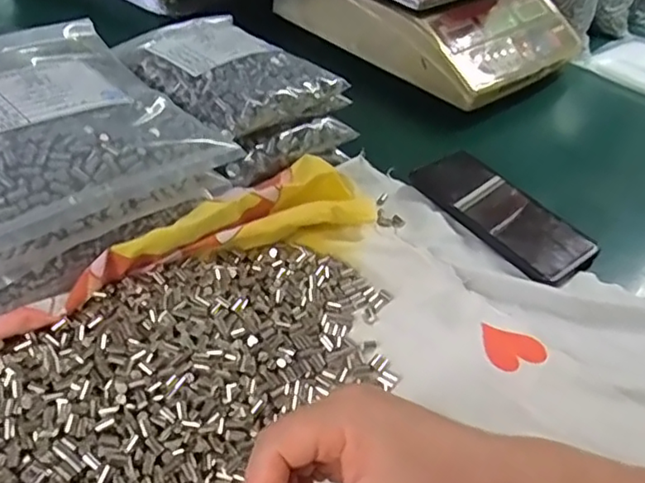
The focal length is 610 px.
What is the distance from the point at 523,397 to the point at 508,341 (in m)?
0.047

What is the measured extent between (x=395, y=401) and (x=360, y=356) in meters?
0.144

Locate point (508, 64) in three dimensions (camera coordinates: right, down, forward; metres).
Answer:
(0.213, -0.203, 0.696)

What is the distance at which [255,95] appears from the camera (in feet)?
1.563

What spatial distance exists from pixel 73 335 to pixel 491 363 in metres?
0.276

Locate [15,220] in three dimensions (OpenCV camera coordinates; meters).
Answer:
(-0.179, -0.012, 0.353)

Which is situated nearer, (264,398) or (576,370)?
(264,398)

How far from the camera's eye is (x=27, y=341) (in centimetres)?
36.5

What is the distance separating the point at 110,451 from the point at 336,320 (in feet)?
0.569

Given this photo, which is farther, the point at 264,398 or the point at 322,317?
the point at 322,317

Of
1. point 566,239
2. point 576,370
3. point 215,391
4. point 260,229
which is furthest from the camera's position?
point 566,239

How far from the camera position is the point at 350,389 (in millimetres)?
262

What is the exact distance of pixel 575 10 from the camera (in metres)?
0.846

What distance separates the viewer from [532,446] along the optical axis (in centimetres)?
27.2

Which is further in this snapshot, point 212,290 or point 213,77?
point 213,77

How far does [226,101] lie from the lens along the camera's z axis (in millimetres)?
468

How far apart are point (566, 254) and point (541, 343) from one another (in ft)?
0.340

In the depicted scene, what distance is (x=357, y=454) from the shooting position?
0.249m

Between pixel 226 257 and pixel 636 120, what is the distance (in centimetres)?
60.5

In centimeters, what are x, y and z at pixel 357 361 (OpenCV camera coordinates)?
(2.4, 8.1, 40.6)

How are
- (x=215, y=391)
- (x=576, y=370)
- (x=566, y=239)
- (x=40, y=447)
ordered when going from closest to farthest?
(x=40, y=447) < (x=215, y=391) < (x=576, y=370) < (x=566, y=239)

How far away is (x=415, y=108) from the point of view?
704 mm

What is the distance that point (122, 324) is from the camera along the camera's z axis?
1.262 feet
